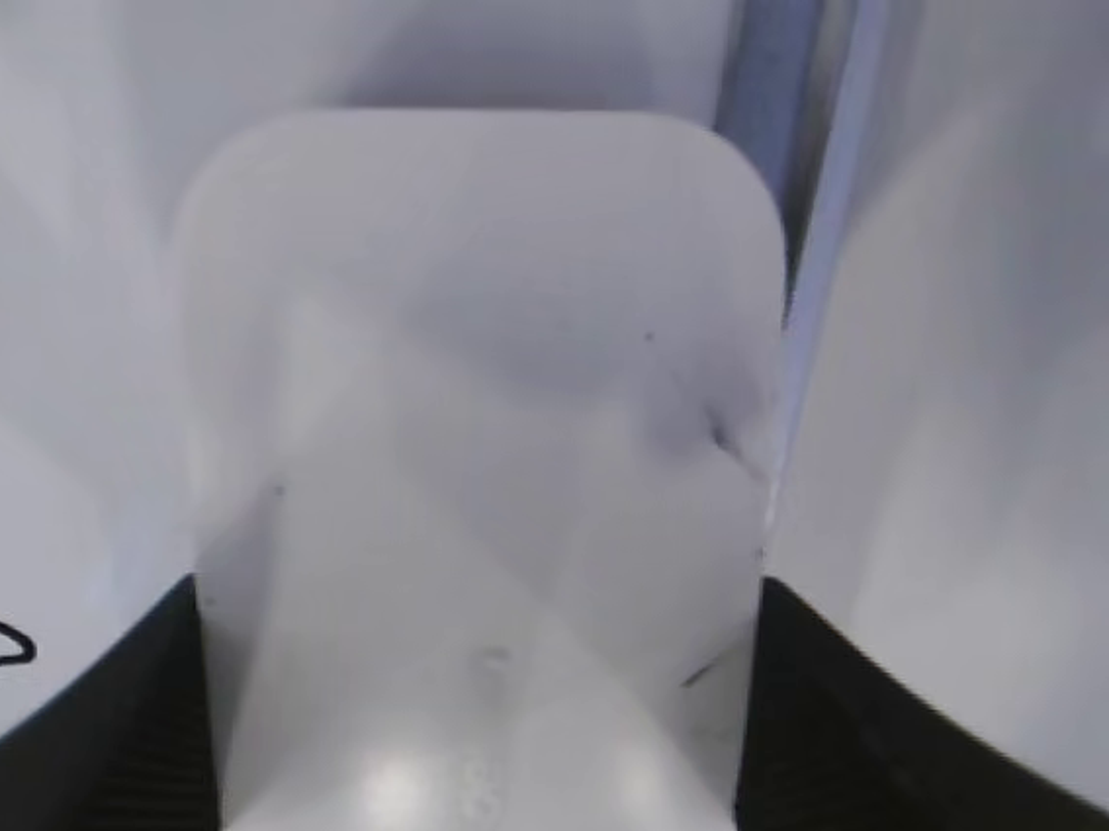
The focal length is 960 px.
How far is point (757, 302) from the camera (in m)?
0.095
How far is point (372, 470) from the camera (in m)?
0.098
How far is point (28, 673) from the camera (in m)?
0.149
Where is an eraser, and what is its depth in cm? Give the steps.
Position in the image: (484, 491)
Edge pixels: (208, 524), (761, 524)
Apparent size = 761 - 208 = 553 px
Actual size ≈ 5.8 cm
Depth = focal length · actual size / apparent size = 960 · 5.8 / 553 = 10.1 cm
